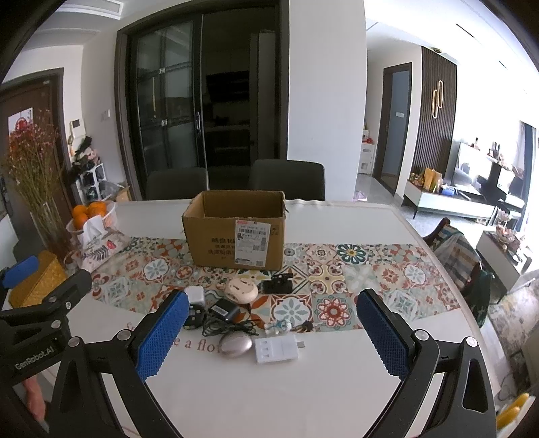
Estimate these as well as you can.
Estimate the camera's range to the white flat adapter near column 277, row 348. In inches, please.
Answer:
13.1 in
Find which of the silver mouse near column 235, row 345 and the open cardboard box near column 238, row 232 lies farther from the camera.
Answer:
the open cardboard box
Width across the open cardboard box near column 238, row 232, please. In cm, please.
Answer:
23.1 cm
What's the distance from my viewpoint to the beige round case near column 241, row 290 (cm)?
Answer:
42.2 cm
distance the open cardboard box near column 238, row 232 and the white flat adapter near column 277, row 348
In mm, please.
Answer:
254 mm
